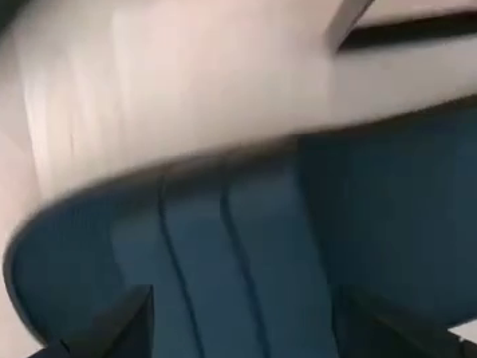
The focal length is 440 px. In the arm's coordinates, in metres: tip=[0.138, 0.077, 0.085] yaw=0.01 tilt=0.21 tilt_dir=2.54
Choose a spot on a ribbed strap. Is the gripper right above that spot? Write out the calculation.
Ribbed strap: pixel (232, 286)
Where the gripper would land: (251, 255)
Offset right in the picture: about -0.006 m
Offset up in the picture: about -0.012 m
Picture right, in the arm's axes = (cos(yaw), sin(yaw)) = (cos(0.01), sin(0.01)) = (1.000, 0.010)
Picture up, in the arm's axes = (-sin(yaw), cos(yaw)) = (-0.010, 1.000)
Move = offset right * picture right + offset up * picture up = -0.006 * (1.000, 0.010) + (-0.012) * (-0.010, 1.000) = (-0.006, -0.012) m
Goal = tip + move = (0.138, 0.077) + (-0.006, -0.012) = (0.132, 0.065) m
Distance to move = sqrt((-0.006)^2 + (-0.012)^2) = 0.013 m
Lined up (within 0.02 m)? 0.013 < 0.02, so yes
